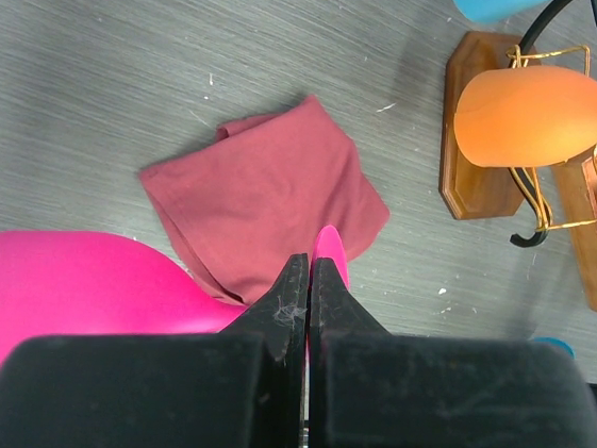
Prompt: What distance is pixel (426, 63) from the camera at, in m?
Response: 0.450

Prompt: Range to pixel (329, 314), in m?
Response: 0.092

Prompt: Based on this photo, what's the distance between pixel (258, 246) and pixel (329, 314), in m?
Response: 0.311

Prompt: What is the depth value of pixel (258, 246), in m?
Response: 0.400

Prompt: Distance to pixel (483, 149) exceeds distance to pixel (307, 296) by how much, in m?
Response: 0.226

Prompt: Work out how far pixel (284, 341) is from the camera's viewpoint. Use m.
Response: 0.076

